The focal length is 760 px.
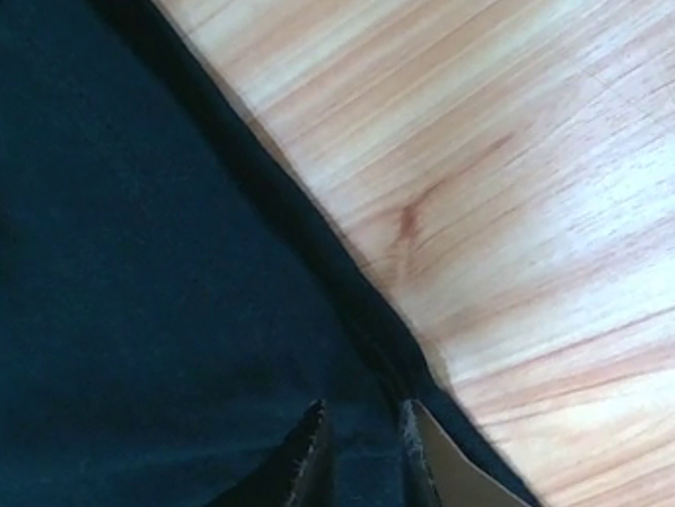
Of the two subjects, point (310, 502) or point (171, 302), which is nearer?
point (310, 502)

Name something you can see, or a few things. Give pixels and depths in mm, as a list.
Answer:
- hem [225,145]: 144 mm

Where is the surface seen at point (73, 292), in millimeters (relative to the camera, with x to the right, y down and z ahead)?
(-54, 8, 159)

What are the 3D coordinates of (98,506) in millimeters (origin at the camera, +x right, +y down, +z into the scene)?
(-58, 62, 182)

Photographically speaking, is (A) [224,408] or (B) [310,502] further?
(A) [224,408]

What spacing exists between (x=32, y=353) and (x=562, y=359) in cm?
11.3

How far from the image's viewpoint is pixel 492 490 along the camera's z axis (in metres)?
0.094

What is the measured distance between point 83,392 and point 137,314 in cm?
2.4

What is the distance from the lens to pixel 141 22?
13.7 centimetres

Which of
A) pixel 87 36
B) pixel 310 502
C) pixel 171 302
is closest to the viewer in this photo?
pixel 310 502

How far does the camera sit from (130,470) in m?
0.173

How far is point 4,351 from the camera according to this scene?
16.6 cm

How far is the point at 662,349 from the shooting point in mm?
150

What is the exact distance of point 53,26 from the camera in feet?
0.447

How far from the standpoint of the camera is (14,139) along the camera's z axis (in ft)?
0.478

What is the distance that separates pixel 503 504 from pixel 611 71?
79mm

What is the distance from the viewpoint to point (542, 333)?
0.152 meters

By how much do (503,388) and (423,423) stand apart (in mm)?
38
